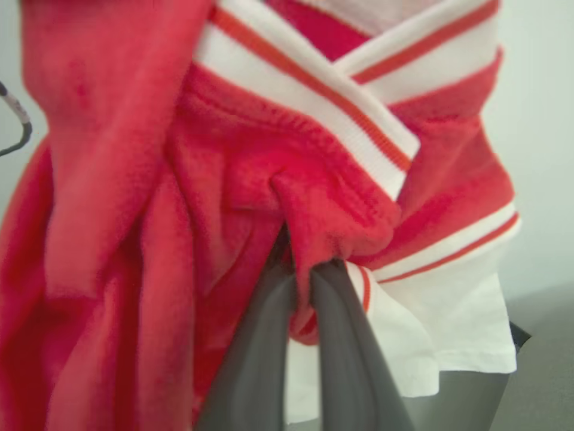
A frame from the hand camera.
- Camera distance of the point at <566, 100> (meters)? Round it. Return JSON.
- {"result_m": 0.34}
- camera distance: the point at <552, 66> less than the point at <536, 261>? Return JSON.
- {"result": true}
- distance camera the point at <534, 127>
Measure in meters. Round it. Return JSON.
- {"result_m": 0.38}
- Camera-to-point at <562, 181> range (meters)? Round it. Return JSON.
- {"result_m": 0.38}
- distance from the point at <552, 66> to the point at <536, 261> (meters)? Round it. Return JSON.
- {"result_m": 0.28}
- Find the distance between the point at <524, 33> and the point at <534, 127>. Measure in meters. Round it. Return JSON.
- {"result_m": 0.12}
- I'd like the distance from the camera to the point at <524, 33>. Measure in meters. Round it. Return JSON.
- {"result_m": 0.35}
